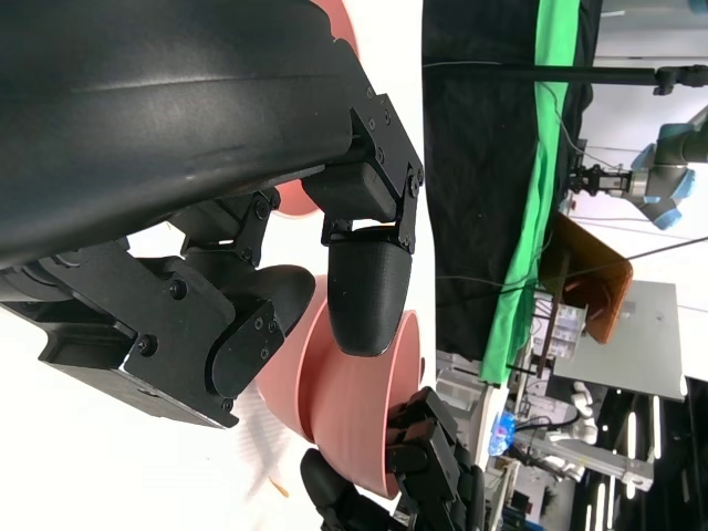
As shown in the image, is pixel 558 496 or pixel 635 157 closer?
pixel 635 157

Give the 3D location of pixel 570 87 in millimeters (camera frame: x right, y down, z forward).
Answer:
(454, -385, 939)

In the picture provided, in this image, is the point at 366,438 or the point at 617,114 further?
the point at 617,114

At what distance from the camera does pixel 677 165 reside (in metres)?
1.08

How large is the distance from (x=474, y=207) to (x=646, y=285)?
1.16 m

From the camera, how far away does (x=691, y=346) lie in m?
2.19

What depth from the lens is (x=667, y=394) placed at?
129.3 cm

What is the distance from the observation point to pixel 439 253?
0.99 meters

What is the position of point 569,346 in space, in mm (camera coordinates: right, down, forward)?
(521, 202, 1086)

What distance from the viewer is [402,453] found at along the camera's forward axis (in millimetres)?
234

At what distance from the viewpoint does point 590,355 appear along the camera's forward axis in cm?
145.9

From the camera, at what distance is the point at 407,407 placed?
0.29 metres

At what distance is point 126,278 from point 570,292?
47.88 inches

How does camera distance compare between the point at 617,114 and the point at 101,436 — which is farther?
the point at 617,114

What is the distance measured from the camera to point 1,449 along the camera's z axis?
167 mm

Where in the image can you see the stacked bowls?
(355, 409)

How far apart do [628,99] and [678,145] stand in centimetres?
77.9

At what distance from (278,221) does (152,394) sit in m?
0.24
